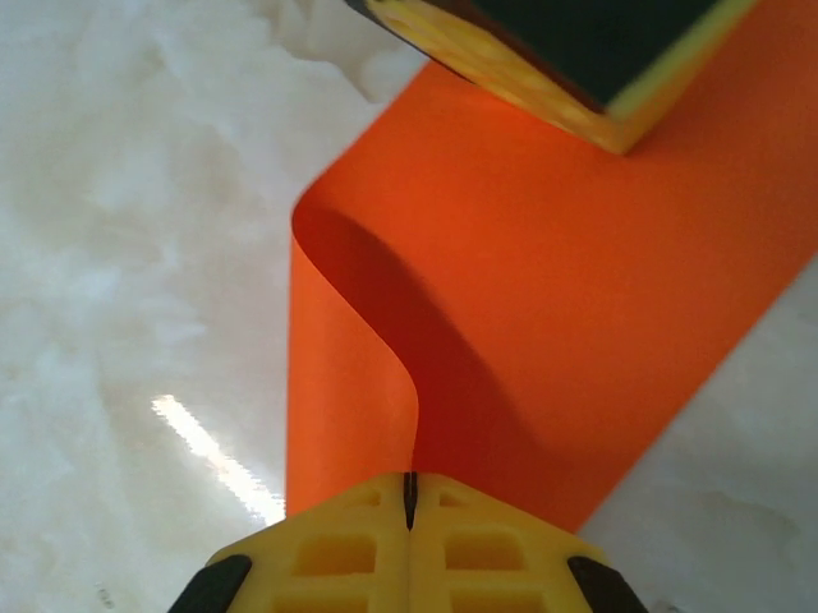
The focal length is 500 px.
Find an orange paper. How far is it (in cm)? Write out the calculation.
Position in the image: (518, 294)
Endpoints: (293, 264), (804, 264)
Apparent size = 804 - 293 = 511 px
Actual size: about 11.5 cm
Depth = focal length * actual size / apparent size = 500 * 11.5 / 511 = 11.3 cm
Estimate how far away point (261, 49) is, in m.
0.14
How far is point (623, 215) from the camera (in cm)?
11.3
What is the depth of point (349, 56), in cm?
13.3
